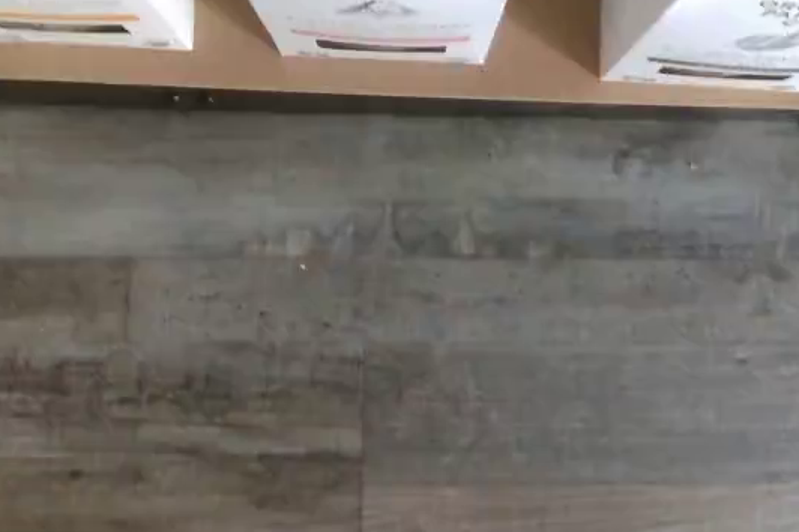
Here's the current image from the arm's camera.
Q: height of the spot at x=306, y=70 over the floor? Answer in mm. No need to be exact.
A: 71 mm
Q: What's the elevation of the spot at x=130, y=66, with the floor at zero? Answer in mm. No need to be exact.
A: 70 mm
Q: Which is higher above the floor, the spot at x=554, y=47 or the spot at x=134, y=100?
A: the spot at x=554, y=47
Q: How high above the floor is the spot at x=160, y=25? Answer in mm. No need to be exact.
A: 118 mm
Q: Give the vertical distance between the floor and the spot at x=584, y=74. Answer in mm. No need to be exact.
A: 71 mm
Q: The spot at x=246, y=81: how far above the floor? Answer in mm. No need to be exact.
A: 69 mm
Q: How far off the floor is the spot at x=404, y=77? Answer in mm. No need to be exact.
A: 71 mm
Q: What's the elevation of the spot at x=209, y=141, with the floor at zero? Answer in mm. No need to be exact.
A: 0 mm
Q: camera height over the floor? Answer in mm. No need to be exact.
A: 593 mm
